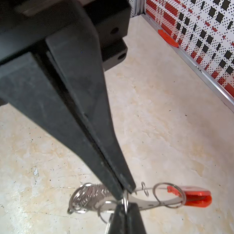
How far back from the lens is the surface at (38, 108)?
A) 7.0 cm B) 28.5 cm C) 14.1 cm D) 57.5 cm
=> A
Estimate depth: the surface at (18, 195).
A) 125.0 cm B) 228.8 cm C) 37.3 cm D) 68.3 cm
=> C
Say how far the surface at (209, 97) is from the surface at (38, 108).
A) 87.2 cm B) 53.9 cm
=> B
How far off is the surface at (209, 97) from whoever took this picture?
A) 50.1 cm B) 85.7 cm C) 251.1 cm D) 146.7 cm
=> A
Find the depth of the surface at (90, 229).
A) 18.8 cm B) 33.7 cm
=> B
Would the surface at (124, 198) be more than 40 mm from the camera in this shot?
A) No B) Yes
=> B
